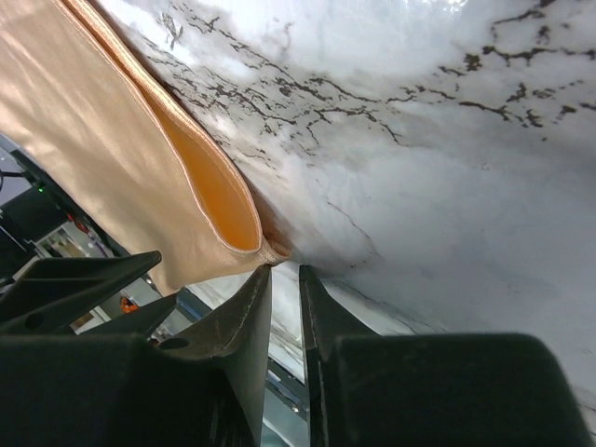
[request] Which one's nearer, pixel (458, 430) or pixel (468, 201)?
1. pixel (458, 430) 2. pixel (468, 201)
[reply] 1
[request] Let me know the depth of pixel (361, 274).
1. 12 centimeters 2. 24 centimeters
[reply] 1
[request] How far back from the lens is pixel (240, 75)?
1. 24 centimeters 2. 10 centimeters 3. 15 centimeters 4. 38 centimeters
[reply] 2
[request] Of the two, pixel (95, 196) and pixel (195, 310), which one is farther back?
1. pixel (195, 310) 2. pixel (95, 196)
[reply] 1
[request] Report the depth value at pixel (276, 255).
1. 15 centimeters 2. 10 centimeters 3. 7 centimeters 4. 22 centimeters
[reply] 1
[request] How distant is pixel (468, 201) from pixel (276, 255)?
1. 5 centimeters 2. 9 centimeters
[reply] 2
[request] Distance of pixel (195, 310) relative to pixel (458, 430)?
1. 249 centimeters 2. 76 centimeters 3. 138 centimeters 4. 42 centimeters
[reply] 4
